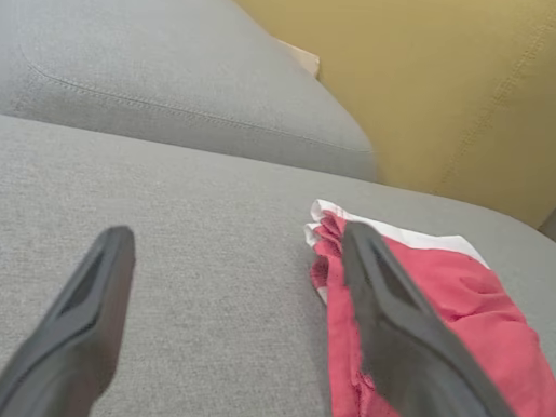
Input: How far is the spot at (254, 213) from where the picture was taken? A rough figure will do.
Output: 38 cm
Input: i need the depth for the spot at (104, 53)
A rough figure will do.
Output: 61 cm
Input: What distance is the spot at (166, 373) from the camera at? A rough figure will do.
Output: 23 cm
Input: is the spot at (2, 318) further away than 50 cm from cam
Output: Nope
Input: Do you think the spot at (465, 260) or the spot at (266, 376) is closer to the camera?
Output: The spot at (266, 376)
